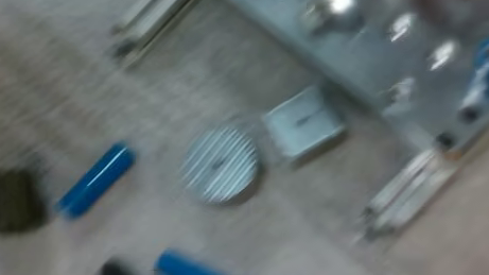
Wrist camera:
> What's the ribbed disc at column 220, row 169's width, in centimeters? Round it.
5 centimeters
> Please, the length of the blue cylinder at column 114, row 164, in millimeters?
62 millimeters
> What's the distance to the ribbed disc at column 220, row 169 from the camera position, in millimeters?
422 millimeters
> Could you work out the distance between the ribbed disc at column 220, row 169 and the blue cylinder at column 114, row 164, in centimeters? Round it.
8 centimeters
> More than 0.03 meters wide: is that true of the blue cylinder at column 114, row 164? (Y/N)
N
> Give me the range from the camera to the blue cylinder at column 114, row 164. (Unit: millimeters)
454 millimeters
